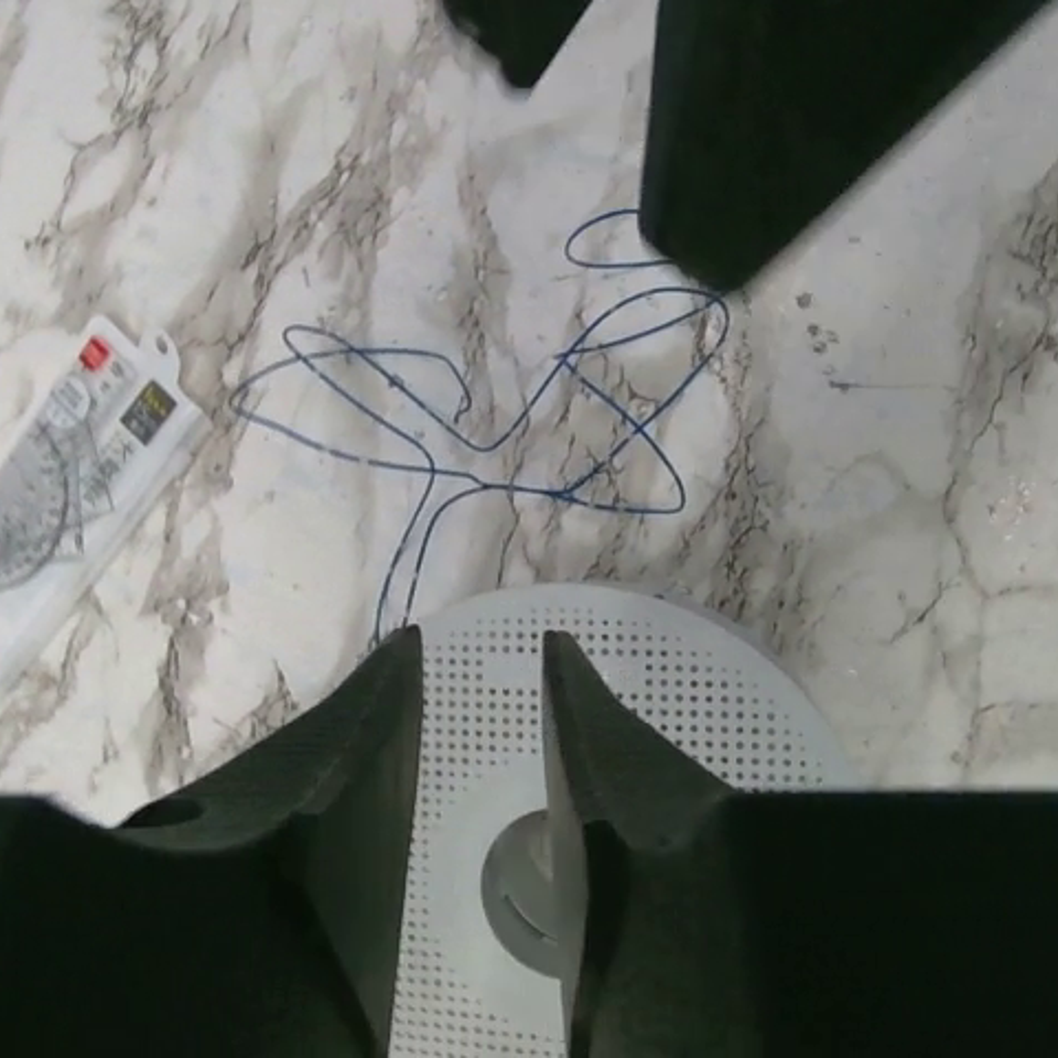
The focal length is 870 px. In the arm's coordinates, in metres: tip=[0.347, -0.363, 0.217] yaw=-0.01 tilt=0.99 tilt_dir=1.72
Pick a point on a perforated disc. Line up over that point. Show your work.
Perforated disc: at (686, 671)
Where the gripper would land: (625, 632)
Offset right in the image ~ 0.027 m
Offset up in the image ~ -0.011 m
Image right, in the arm's axes = (cos(yaw), sin(yaw)) = (cos(-0.01), sin(-0.01)) = (1.000, -0.010)
Image up, in the arm's axes = (-sin(yaw), cos(yaw)) = (0.010, 1.000)
Move = offset right * image right + offset up * image up = 0.027 * (1.000, -0.010) + (-0.011) * (0.010, 1.000) = (0.027, -0.011) m
Goal = tip + move = (0.347, -0.363) + (0.027, -0.011) = (0.374, -0.374) m
Length of the move = sqrt(0.027**2 + (-0.011)**2) = 0.029 m
Lined up before the move (within 0.02 m)? 0.029 >= 0.02, so no
